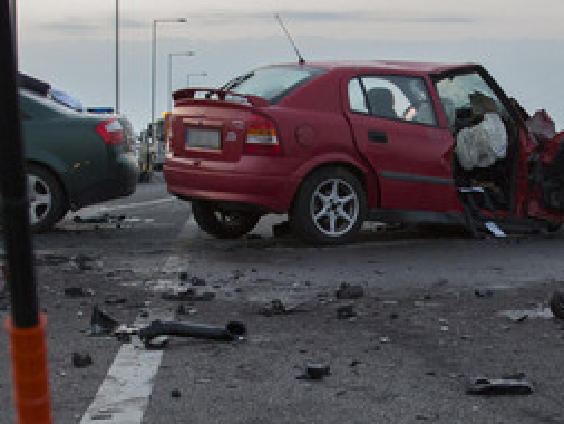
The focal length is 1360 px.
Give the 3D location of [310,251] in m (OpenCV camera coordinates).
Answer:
(0.27, 0.37, 12.79)

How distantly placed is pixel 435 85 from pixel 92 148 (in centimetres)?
369

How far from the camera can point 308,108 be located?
12.7 metres

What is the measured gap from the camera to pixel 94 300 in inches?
365

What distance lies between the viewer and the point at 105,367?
257 inches

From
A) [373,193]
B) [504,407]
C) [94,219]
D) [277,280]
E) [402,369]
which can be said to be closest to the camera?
[504,407]

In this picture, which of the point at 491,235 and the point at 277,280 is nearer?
the point at 277,280

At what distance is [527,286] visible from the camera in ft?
32.7

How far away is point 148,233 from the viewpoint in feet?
50.9

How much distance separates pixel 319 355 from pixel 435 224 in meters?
6.77

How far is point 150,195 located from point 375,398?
73.2 feet

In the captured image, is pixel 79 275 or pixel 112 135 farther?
pixel 112 135

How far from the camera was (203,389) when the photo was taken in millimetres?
5903

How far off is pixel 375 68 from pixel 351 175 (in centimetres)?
108

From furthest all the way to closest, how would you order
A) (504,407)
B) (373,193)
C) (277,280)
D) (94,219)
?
(94,219) > (373,193) > (277,280) > (504,407)

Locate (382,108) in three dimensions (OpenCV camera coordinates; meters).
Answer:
(0.96, -0.99, 13.11)

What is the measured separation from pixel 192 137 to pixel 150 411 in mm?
7830

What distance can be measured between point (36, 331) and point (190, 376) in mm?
4623

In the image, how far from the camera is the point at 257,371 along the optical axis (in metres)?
6.38

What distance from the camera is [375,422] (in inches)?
205

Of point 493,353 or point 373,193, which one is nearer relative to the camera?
point 493,353

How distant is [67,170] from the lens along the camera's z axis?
14294mm

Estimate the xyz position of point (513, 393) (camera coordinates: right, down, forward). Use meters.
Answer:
(1.00, 0.78, 5.81)
